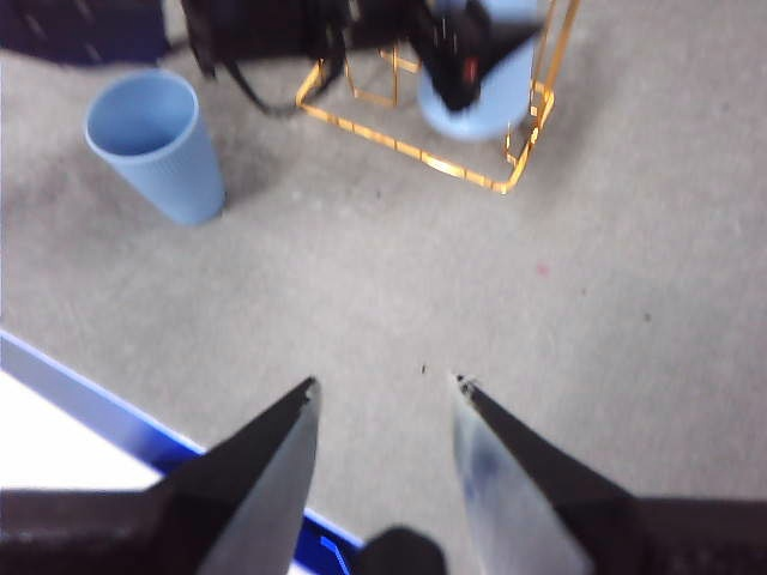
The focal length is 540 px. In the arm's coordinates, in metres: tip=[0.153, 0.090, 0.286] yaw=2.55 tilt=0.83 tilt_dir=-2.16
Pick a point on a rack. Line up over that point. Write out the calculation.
Rack: pixel (408, 150)
Spot straight below the gripper: (387, 498)
Gap right in the picture ≈ 0.014 m
Gap up in the picture ≈ 0.305 m
Picture right, in the arm's axes = (cos(yaw), sin(yaw)) = (cos(2.55), sin(2.55)) = (-0.830, 0.558)
Picture up, in the arm's axes = (-sin(yaw), cos(yaw)) = (-0.558, -0.830)
Move = gap right * picture right + gap up * picture up = 0.014 * (-0.830, 0.558) + 0.305 * (-0.558, -0.830) = (-0.182, -0.245) m
Target = tip + move = (0.153, 0.090) + (-0.182, -0.245) = (-0.029, -0.155) m
Length of the move = sqrt((-0.182)^2 + (-0.245)^2) = 0.305 m
Lined up before the move (within 0.02 m)? 0.305 >= 0.02, so no
